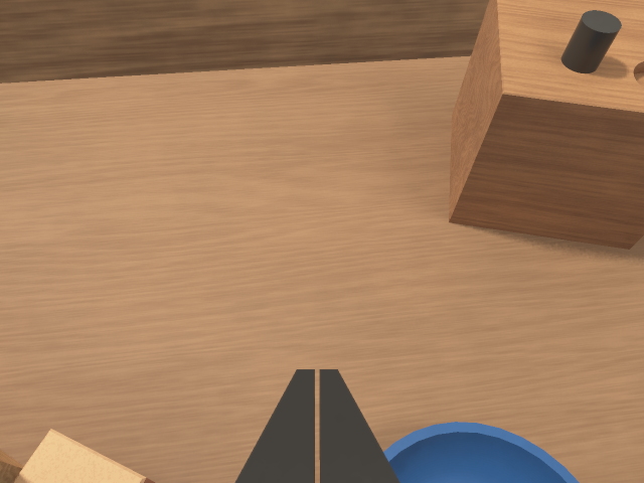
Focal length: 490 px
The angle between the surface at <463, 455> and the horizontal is 48 deg.
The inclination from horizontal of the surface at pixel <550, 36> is 0 deg.
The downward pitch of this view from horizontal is 56 deg.
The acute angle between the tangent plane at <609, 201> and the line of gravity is 0 deg.
